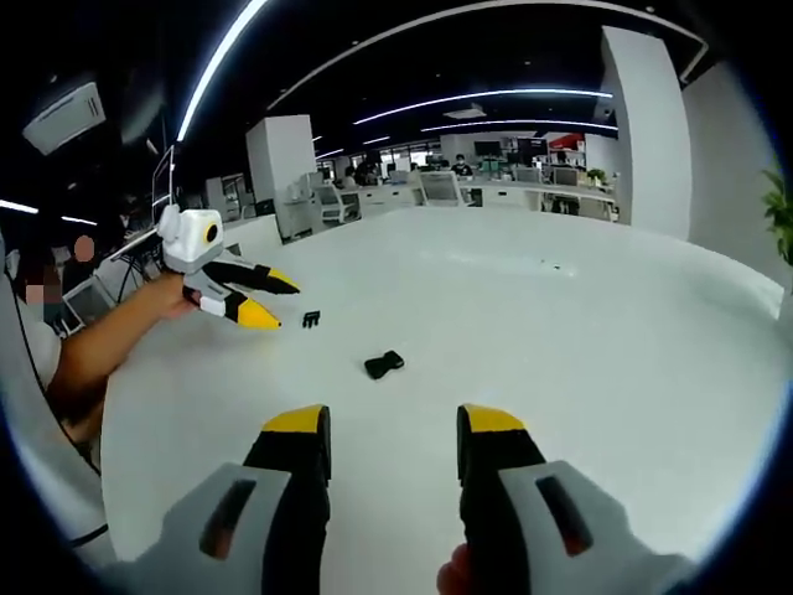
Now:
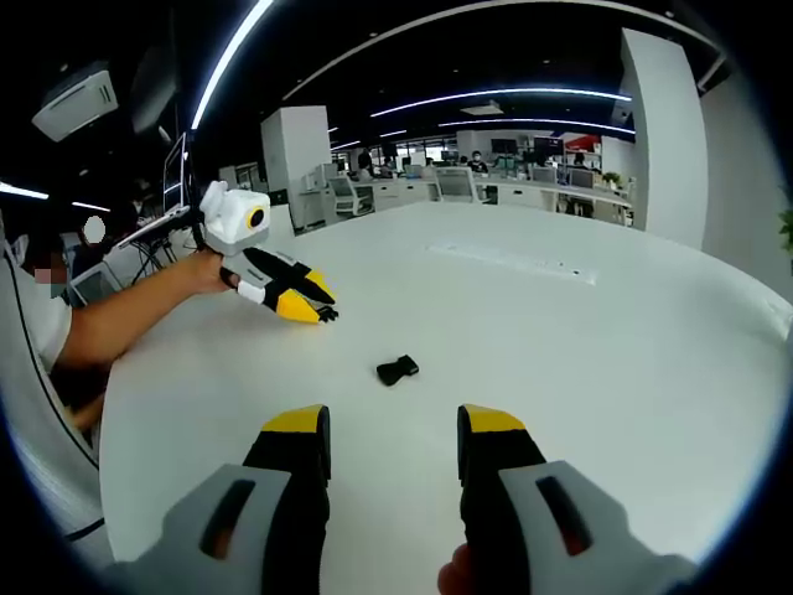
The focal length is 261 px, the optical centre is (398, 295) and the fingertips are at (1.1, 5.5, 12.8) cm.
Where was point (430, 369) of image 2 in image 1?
[417, 362]
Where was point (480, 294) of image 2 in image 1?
[464, 292]
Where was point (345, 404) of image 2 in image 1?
[336, 399]
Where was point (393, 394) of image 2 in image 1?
[382, 388]
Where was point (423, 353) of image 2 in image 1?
[409, 349]
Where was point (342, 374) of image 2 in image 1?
[332, 372]
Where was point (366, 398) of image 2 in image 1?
[357, 392]
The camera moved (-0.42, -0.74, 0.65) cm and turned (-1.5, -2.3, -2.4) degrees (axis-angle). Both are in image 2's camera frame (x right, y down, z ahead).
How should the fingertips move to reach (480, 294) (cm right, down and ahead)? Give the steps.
In image 1: (464, 292)
Lens distortion: small
Corrected for the turn = (464, 292) rotated by (1.5, 2.3, 2.4) degrees = (476, 288)
Shift in y = 288 − 294 = -6 px, too small to triangulate
Depth by eye ≈ 31.1 cm
Right of the camera ≈ 10.1 cm
Down from the camera ≈ -0.2 cm
From the fingertips = (right, down, depth) − fingertips = (10.1, -0.2, 31.1) − (1.1, 5.5, 12.8) = (9.0, -5.7, 18.3) cm
Would closing now pinch that exact spot? no
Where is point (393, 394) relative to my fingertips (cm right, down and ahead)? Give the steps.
In image 1: (382, 388)
Lens distortion: too large to triangulate
Depth by eye ≈ 18.8 cm
Right of the camera ≈ -0.4 cm
Down from the camera ≈ 7.5 cm
From the fingertips = (right, down, depth) − fingertips = (-0.4, 7.5, 18.8) − (1.1, 5.5, 12.8) = (-1.5, 2.0, 6.0) cm
Would closing now pinch that exact spot? no
